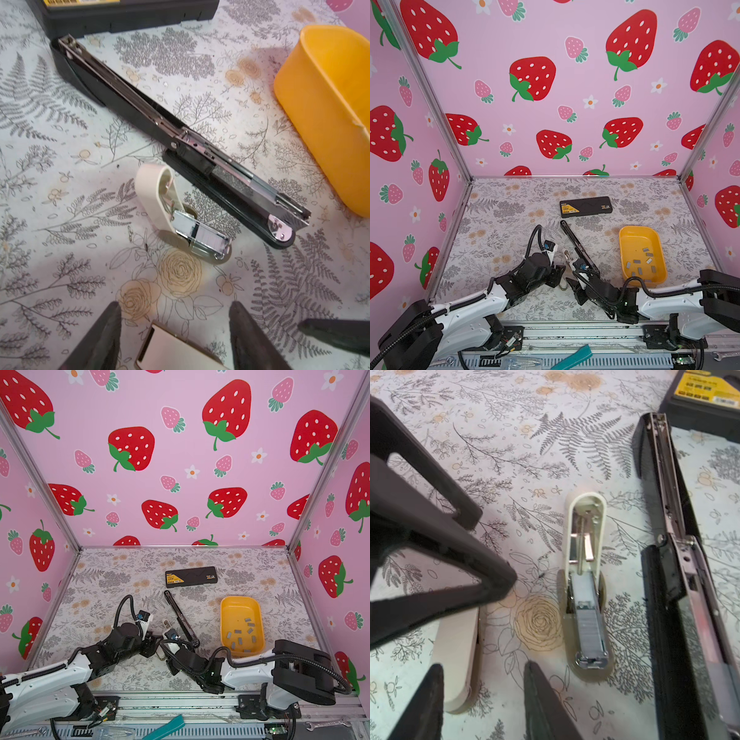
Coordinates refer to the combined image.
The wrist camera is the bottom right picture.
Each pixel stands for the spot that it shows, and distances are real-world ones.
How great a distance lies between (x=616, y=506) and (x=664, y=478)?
4.1 centimetres

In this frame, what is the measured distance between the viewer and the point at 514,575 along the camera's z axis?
0.373 feet

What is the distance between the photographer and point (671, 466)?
0.246m

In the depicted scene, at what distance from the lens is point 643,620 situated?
0.206m

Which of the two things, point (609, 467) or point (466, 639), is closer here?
point (466, 639)

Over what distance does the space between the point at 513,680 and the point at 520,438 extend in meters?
0.234

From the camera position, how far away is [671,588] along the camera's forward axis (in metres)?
0.195

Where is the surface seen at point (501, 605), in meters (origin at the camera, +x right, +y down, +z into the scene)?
(-0.042, 0.036, 0.194)

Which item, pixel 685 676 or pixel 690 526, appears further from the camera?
pixel 690 526

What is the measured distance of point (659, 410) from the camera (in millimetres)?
313

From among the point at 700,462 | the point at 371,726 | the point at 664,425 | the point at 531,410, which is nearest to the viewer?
the point at 371,726

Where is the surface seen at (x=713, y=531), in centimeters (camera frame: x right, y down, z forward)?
(12.1, -2.0, 25.2)

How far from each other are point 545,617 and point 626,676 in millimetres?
58

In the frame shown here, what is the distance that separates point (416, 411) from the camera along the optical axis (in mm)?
299

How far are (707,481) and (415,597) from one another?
27.9 centimetres

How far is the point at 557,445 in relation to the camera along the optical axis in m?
0.288

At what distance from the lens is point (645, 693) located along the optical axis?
18.4cm
